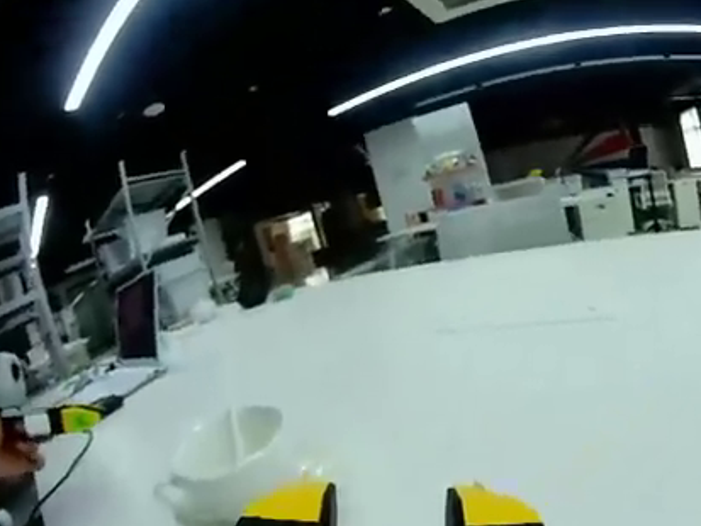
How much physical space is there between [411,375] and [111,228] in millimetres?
3490

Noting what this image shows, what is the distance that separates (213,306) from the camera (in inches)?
57.99

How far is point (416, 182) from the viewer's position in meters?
5.49

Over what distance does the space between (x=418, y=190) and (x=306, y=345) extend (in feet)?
16.87

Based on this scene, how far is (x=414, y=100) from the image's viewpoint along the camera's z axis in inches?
191.49

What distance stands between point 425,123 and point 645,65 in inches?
139.98

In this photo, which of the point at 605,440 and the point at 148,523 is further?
the point at 148,523

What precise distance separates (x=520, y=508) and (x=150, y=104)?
11.864 feet

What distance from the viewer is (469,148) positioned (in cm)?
384.1

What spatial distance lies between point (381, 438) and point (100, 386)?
0.89 m

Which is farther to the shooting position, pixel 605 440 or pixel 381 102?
pixel 381 102

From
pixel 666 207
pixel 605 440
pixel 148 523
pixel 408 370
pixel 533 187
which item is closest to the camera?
pixel 605 440

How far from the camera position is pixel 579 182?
4351mm

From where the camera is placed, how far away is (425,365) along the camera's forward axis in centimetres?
41.8

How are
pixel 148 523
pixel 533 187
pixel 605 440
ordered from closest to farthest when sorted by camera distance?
pixel 605 440 < pixel 148 523 < pixel 533 187

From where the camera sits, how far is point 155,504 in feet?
0.84

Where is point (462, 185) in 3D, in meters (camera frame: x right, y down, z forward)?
(1.250, -0.911, 3.902)

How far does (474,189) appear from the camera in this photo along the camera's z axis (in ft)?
12.64

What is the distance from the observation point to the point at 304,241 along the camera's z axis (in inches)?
221.90

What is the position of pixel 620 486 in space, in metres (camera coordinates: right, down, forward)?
(0.165, 0.132, 0.141)

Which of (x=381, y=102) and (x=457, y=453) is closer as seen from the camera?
(x=457, y=453)

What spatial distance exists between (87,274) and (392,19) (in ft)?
17.52

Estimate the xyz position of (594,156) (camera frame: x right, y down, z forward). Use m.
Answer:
(3.439, -1.700, 4.175)
